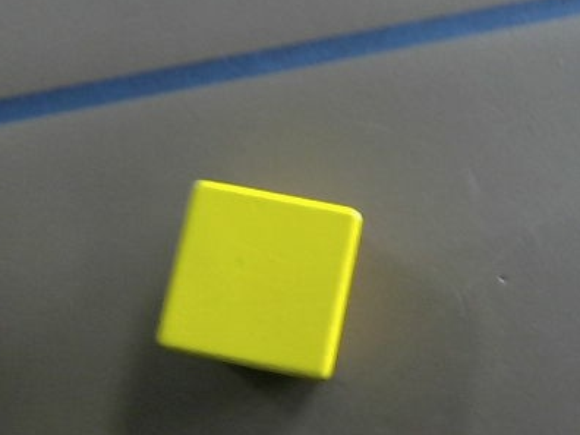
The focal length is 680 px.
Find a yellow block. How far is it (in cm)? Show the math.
Position in the image: (265, 259)
Opposite edges: (176, 262), (347, 296)
Apparent span = √((347 − 176)² + (296 − 262)²) = 174 px
Real span ≈ 4.9 cm
Distance = focal length × real span ÷ apparent span = 680 × 4.9 ÷ 174 = 19.1 cm
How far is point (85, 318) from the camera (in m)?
0.238
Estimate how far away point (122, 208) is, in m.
0.243
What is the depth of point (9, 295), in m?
0.238
